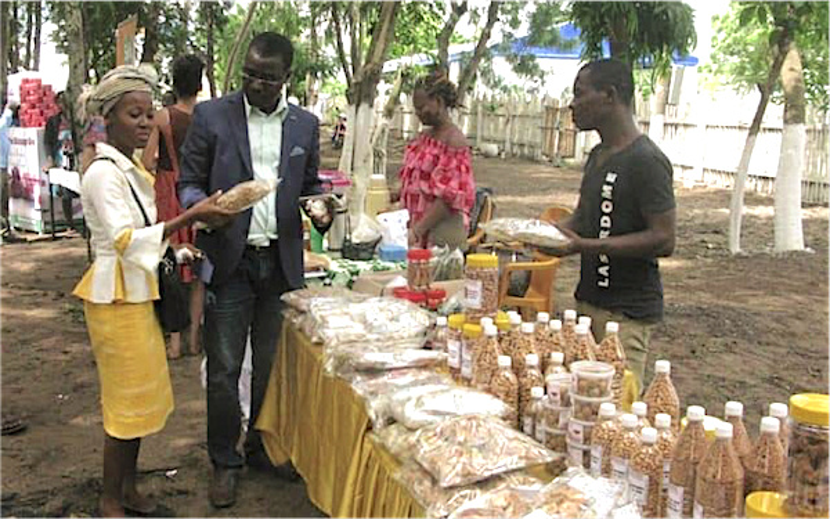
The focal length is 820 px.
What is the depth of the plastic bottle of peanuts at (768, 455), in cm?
165.0
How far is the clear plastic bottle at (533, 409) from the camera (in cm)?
221.1
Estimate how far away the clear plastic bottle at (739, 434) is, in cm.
172.7
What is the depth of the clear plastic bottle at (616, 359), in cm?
236.9
